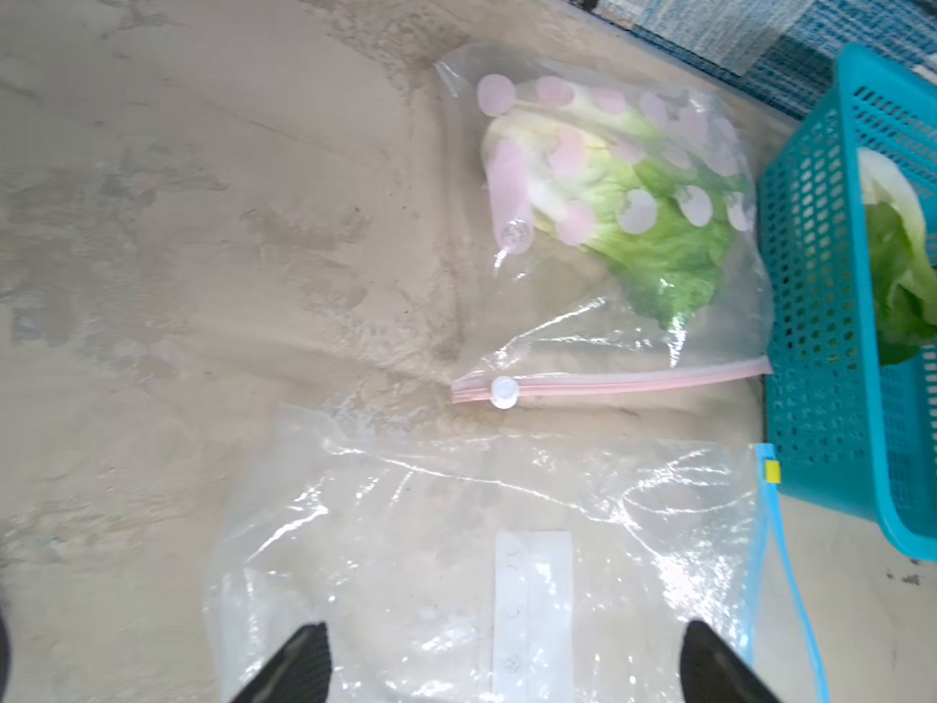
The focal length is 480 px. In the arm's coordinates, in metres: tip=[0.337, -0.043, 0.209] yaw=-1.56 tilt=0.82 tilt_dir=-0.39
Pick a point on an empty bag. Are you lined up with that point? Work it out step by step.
Empty bag: at (435, 546)
Going straight down, the gripper lands at: (374, 560)
Error right in the image ≈ 0.034 m
Error up in the image ≈ 0.006 m
Image right, in the arm's axes = (cos(yaw), sin(yaw)) = (cos(-1.56), sin(-1.56)) = (0.011, -1.000)
Image up, in the arm's axes = (-sin(yaw), cos(yaw)) = (1.000, 0.011)
Move = error right · image right + error up · image up = 0.034 · (0.011, -1.000) + 0.006 · (1.000, 0.011) = (0.006, -0.034) m
New position = tip + move = (0.337, -0.043) + (0.006, -0.034) = (0.343, -0.077) m
Distance to move = √(0.006² + (-0.034)²) = 0.035 m
Lined up (within 0.02 m)? 0.035 ≥ 0.02, so no
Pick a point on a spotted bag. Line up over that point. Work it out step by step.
Spotted bag: at (585, 352)
Going straight down, the gripper lands at: (374, 560)
Error right in the image ≈ 0.120 m
Error up in the image ≈ 0.115 m
Image right, in the arm's axes = (cos(yaw), sin(yaw)) = (cos(-1.56), sin(-1.56)) = (0.011, -1.000)
Image up, in the arm's axes = (-sin(yaw), cos(yaw)) = (1.000, 0.011)
Move = error right · image right + error up · image up = 0.120 · (0.011, -1.000) + 0.115 · (1.000, 0.011) = (0.116, -0.119) m
New position = tip + move = (0.337, -0.043) + (0.116, -0.119) = (0.453, -0.162) m
Distance to move = √(0.116² + (-0.119)²) = 0.166 m
Lined up already (within 0.02 m)? 0.166 ≥ 0.02, so no
